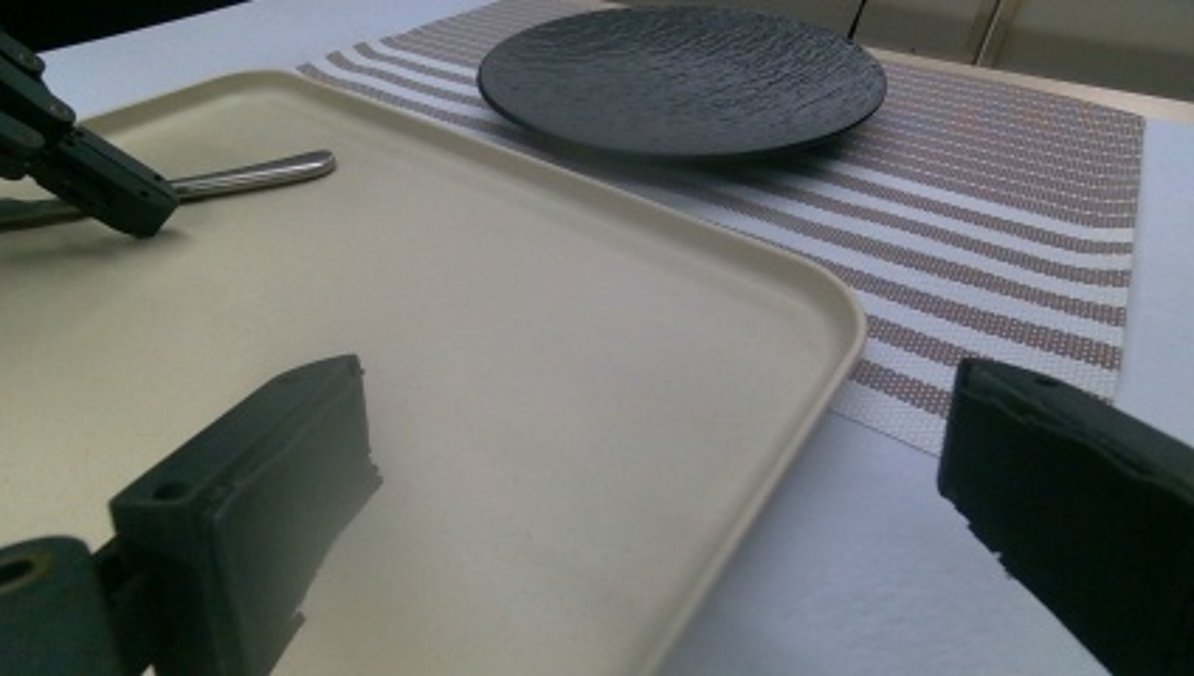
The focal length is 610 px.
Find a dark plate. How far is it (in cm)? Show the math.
Pixel: (668, 83)
Edge pixels: (480, 83), (885, 83)
Span in pixels = 885 - 480 = 405 px
Actual span ≈ 21.1 cm
Distance from the camera = focal length * actual span / span in pixels = 610 * 21.1 / 405 = 31.8 cm
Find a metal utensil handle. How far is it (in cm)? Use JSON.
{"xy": [299, 167], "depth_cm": 28.2}
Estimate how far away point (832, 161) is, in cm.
29.6
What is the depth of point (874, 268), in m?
0.237
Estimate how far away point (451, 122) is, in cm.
32.9
